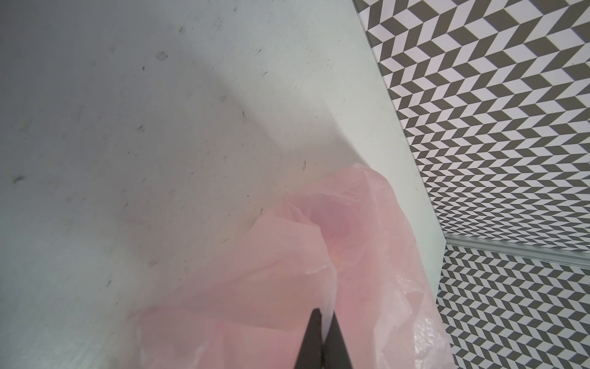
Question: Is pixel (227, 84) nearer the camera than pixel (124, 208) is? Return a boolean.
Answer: false

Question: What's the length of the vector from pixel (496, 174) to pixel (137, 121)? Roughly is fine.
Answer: 622 mm

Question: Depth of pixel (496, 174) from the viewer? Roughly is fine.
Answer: 471 mm

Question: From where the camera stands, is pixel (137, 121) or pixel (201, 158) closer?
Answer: pixel (137, 121)

